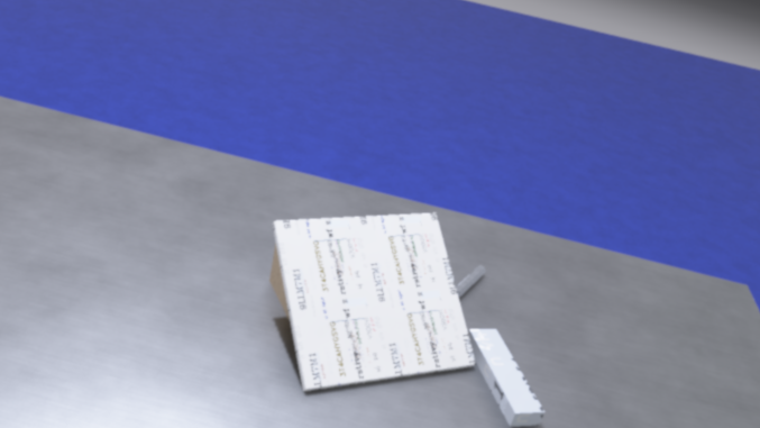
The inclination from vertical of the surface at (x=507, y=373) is 90 degrees.
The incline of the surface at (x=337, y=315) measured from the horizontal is 34 degrees.
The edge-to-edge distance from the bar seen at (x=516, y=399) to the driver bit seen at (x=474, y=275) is 5.1 centimetres.
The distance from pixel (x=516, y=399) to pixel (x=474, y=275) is 14.9 centimetres.
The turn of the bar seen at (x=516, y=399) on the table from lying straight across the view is 75 degrees.
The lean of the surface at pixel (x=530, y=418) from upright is 1 degree.
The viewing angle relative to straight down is 61 degrees.
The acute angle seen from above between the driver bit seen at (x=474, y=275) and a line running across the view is 58 degrees.
